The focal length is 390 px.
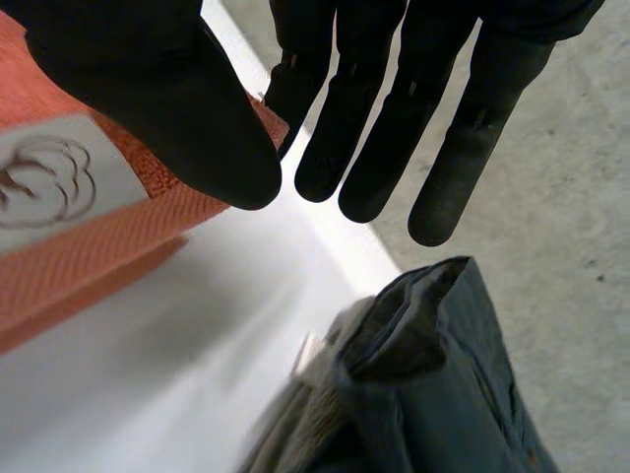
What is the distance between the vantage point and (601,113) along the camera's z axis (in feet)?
1.408

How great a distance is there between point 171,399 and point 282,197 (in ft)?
0.740

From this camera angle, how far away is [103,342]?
6.37 inches

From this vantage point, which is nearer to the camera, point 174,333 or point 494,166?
point 174,333

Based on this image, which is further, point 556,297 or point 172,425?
point 556,297

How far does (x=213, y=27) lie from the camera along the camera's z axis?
1.520 feet

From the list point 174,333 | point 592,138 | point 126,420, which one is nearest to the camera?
point 126,420

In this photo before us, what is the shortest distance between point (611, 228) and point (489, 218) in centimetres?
13.4

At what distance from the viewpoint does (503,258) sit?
0.504 m

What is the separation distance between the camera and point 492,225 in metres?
0.498

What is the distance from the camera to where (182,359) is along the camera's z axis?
0.617 ft

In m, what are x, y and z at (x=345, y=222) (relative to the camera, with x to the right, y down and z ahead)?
(0.041, -0.014, 0.476)

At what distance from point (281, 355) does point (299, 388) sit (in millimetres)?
24

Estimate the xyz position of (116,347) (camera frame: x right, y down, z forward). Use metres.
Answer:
(-0.083, 0.049, 0.165)

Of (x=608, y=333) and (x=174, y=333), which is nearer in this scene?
(x=174, y=333)

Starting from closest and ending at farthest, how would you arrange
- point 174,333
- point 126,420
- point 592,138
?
point 126,420 < point 174,333 < point 592,138

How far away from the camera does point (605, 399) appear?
0.505m

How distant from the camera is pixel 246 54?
0.513 meters

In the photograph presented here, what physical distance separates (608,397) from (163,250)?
1.933ft

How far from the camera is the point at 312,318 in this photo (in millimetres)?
298

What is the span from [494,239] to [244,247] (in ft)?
1.194

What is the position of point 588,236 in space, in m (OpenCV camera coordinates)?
(0.334, 0.004, 0.464)

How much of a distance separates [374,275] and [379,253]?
2.78 inches
